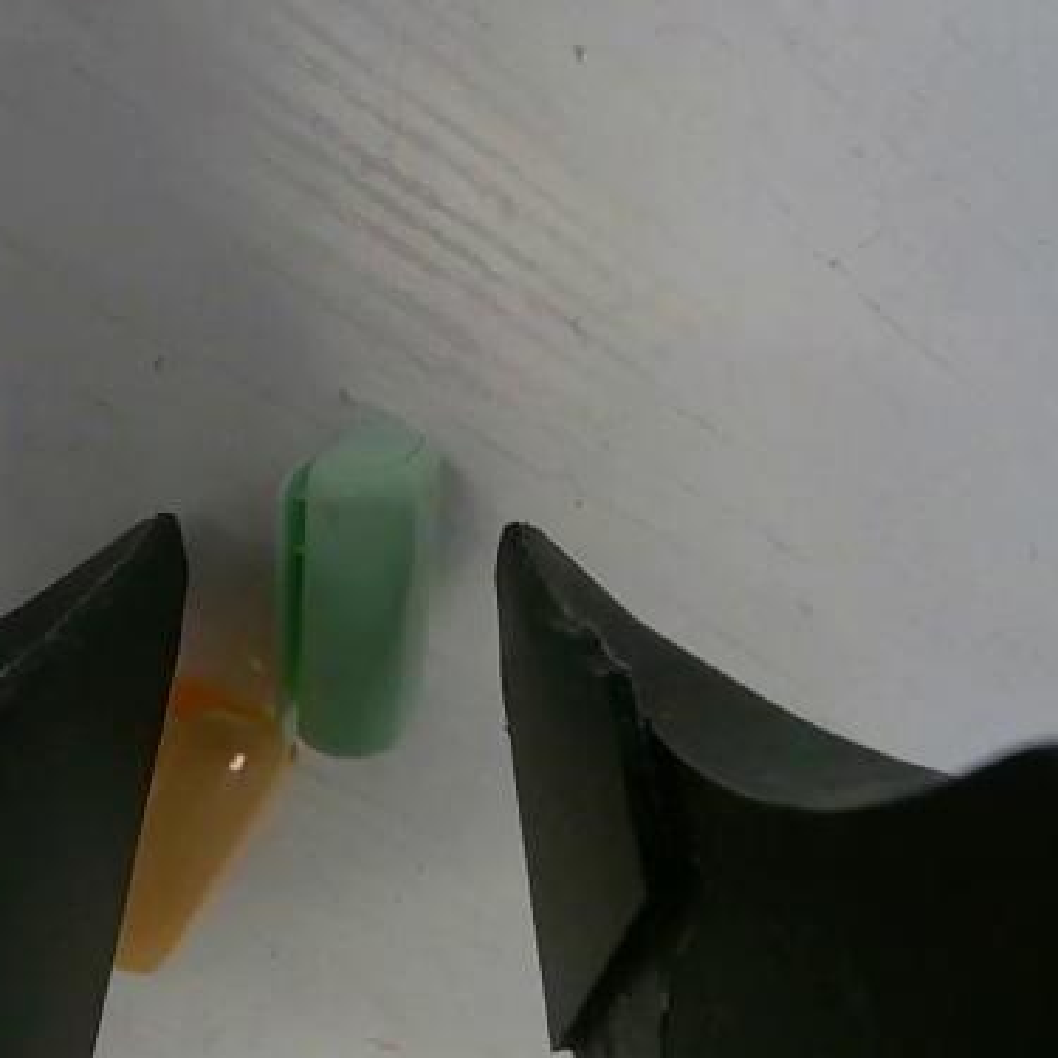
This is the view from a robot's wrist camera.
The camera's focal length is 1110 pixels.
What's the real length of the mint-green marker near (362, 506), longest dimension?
It's 0.043 m long.
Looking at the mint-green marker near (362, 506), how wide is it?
I'd put it at 0.019 m.
